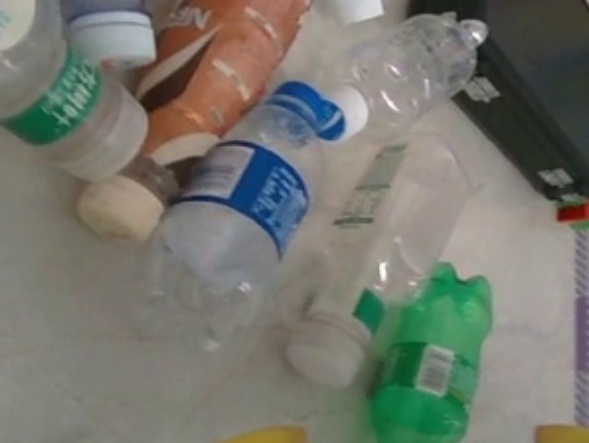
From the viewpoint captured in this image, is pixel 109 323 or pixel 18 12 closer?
pixel 18 12

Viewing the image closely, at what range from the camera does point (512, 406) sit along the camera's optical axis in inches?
26.30

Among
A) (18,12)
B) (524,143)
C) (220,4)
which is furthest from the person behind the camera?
(524,143)

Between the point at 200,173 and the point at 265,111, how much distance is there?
5.5 centimetres

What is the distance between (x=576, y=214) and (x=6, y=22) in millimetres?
673

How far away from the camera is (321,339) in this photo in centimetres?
42.5

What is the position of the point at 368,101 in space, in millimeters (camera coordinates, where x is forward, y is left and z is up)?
(452, -44, 70)

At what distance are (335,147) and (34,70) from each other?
9.80 inches

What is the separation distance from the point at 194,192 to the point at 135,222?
1.21 inches

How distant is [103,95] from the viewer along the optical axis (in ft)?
1.01

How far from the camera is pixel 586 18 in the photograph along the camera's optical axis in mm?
756

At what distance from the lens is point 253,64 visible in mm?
358

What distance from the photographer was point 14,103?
0.29m

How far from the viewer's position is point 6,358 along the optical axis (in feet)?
1.04

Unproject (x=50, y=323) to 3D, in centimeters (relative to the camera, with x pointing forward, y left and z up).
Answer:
(33.1, 9.6, -4.0)

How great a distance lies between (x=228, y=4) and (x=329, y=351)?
18.7 cm

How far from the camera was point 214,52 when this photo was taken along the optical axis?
1.141 ft

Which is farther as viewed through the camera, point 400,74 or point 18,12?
point 400,74

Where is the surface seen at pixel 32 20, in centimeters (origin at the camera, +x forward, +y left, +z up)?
(26.9, 8.6, 6.7)

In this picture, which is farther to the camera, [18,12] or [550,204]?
[550,204]

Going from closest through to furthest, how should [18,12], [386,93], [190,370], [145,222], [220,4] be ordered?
[18,12]
[145,222]
[220,4]
[190,370]
[386,93]

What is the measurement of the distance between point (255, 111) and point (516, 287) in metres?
0.40

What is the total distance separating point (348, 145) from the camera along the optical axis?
1.671 feet
